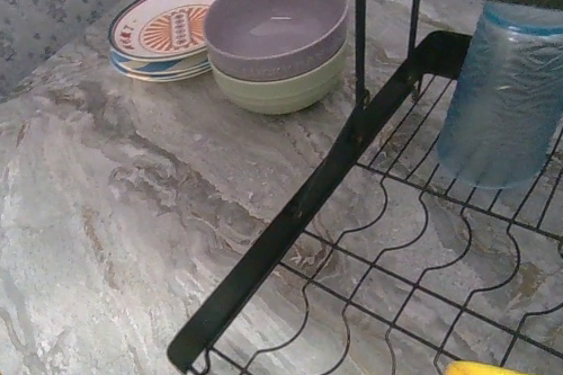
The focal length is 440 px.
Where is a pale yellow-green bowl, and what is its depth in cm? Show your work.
Location: (293, 94)
Endpoints: (224, 93), (342, 74)
Size in the image = sqrt((342 - 224)^2 + (93 - 74)^2) = 120 px
Physical size: about 12.8 cm
Depth = focal length * physical size / size in the image = 440 * 12.8 / 120 = 46.9 cm
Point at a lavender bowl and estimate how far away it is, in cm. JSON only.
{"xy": [276, 26], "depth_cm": 51.3}
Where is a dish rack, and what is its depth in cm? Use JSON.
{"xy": [393, 271], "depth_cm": 37.1}
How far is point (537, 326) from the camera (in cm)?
32.0
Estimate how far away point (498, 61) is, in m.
0.294
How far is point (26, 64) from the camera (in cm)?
75.3
